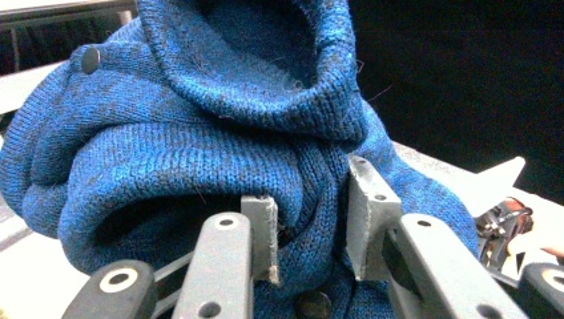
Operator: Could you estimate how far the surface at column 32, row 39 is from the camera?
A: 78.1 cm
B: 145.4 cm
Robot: B
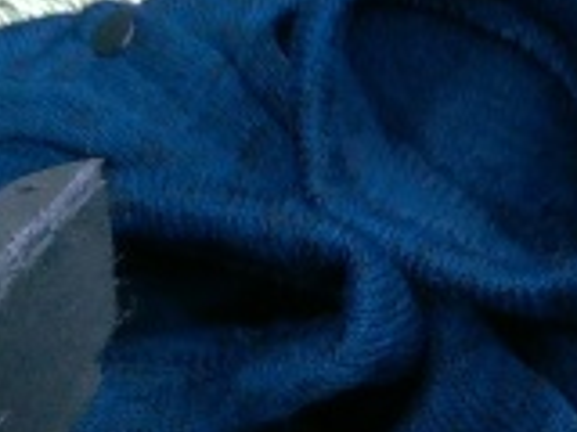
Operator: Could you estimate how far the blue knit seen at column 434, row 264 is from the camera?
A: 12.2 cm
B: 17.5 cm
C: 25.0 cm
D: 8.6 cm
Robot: A
